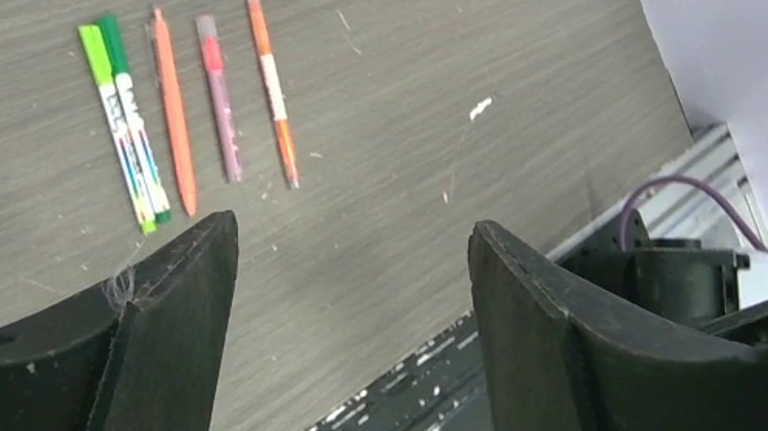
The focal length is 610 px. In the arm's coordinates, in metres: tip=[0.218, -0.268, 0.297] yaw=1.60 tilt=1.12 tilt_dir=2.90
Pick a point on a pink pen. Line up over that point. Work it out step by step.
Pink pen: at (206, 22)
Spot straight below the gripper: (142, 241)
Gap right in the picture ~ 0.032 m
Gap up in the picture ~ 0.154 m
Picture right, in the arm's axes = (cos(yaw), sin(yaw)) = (cos(1.60), sin(1.60)) = (-0.029, 1.000)
Picture up, in the arm's axes = (-sin(yaw), cos(yaw)) = (-1.000, -0.029)
Move = gap right * picture right + gap up * picture up = 0.032 * (-0.029, 1.000) + 0.154 * (-1.000, -0.029) = (-0.155, 0.028) m
Goal = tip + move = (0.218, -0.268) + (-0.155, 0.028) = (0.063, -0.240) m
Length of the move = sqrt((-0.155)**2 + 0.028**2) = 0.158 m
Already lined up (within 0.02 m)? 0.158 >= 0.02, so no
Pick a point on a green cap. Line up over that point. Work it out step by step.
Green cap: at (88, 33)
Spot straight below the gripper: (142, 241)
Gap right in the picture ~ -0.044 m
Gap up in the picture ~ 0.131 m
Picture right, in the arm's axes = (cos(yaw), sin(yaw)) = (cos(1.60), sin(1.60)) = (-0.029, 1.000)
Picture up, in the arm's axes = (-sin(yaw), cos(yaw)) = (-1.000, -0.029)
Move = gap right * picture right + gap up * picture up = -0.044 * (-0.029, 1.000) + 0.131 * (-1.000, -0.029) = (-0.130, -0.048) m
Goal = tip + move = (0.218, -0.268) + (-0.130, -0.048) = (0.088, -0.316) m
Length of the move = sqrt((-0.130)**2 + (-0.048)**2) = 0.139 m
Already lined up (within 0.02 m)? 0.139 >= 0.02, so no
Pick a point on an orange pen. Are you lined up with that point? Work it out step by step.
Orange pen: at (260, 34)
Spot straight below the gripper: (142, 241)
Gap right in the picture ~ 0.072 m
Gap up in the picture ~ 0.153 m
Picture right, in the arm's axes = (cos(yaw), sin(yaw)) = (cos(1.60), sin(1.60)) = (-0.029, 1.000)
Picture up, in the arm's axes = (-sin(yaw), cos(yaw)) = (-1.000, -0.029)
Move = gap right * picture right + gap up * picture up = 0.072 * (-0.029, 1.000) + 0.153 * (-1.000, -0.029) = (-0.155, 0.068) m
Goal = tip + move = (0.218, -0.268) + (-0.155, 0.068) = (0.063, -0.200) m
Length of the move = sqrt((-0.155)**2 + 0.068**2) = 0.169 m
Lined up (within 0.02 m)? 0.169 >= 0.02, so no
